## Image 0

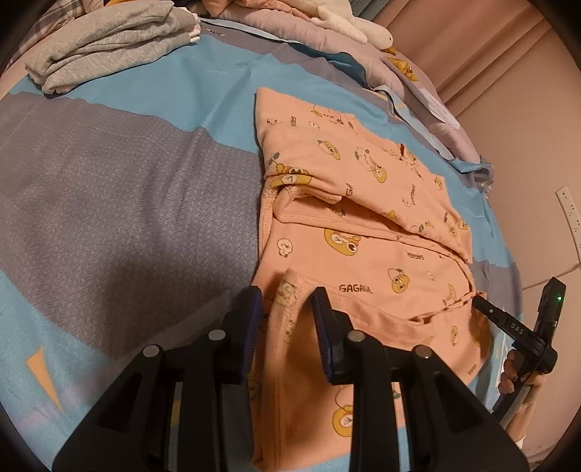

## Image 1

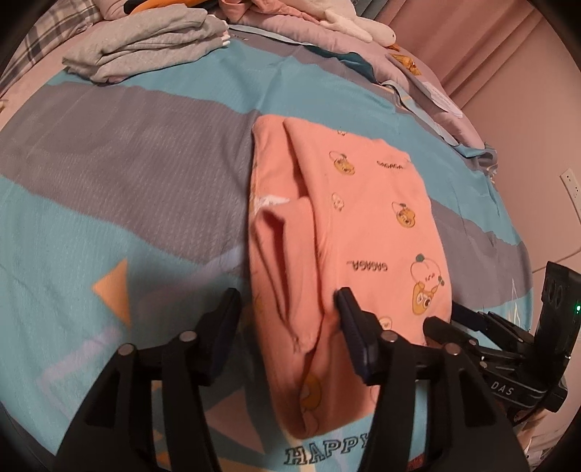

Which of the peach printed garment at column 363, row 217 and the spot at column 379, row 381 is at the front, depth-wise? Looking at the peach printed garment at column 363, row 217 and the spot at column 379, row 381, the camera sits closer to the spot at column 379, row 381.
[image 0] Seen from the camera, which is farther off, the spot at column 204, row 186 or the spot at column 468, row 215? Of the two, the spot at column 204, row 186 and the spot at column 468, row 215, the farther is the spot at column 468, row 215.
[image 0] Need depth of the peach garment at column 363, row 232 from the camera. The depth of the peach garment at column 363, row 232 is 18.3cm.
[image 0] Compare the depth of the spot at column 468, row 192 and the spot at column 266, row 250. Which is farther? Between the spot at column 266, row 250 and the spot at column 468, row 192, the one that lies farther from the camera is the spot at column 468, row 192.
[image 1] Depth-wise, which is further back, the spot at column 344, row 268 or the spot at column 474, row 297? Comparing how far the spot at column 344, row 268 and the spot at column 474, row 297 are from the camera, the farther is the spot at column 474, row 297.
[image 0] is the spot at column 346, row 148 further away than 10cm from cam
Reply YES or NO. YES
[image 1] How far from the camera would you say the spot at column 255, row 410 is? The z-distance from the camera to the spot at column 255, row 410 is 9.5cm.
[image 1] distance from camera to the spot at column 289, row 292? The distance from the camera to the spot at column 289, row 292 comes out to 10.6cm.
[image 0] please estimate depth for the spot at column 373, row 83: From where the picture was taken, the spot at column 373, row 83 is about 40.4cm away.
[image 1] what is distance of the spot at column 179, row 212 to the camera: The z-distance from the camera to the spot at column 179, row 212 is 13.0cm.
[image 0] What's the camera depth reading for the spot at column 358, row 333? The camera is separated from the spot at column 358, row 333 by 7.4cm.
